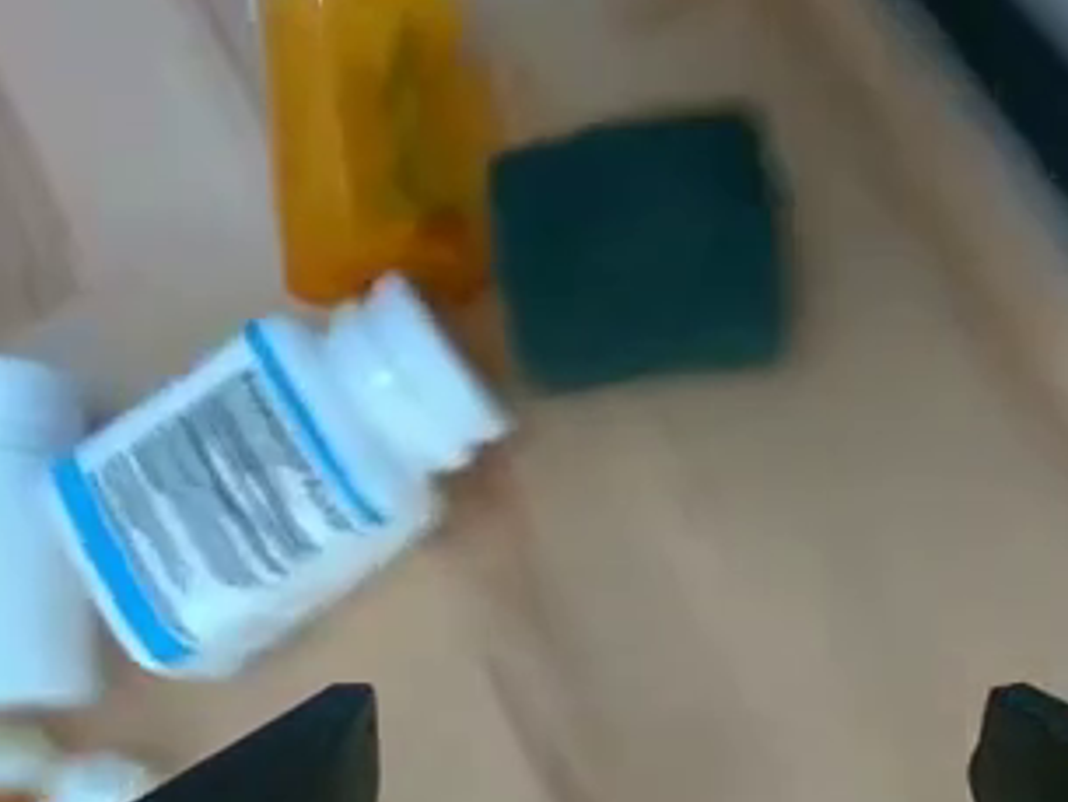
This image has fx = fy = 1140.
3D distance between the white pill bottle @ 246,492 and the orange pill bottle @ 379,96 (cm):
9
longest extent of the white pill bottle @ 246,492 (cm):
8
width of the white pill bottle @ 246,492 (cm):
5
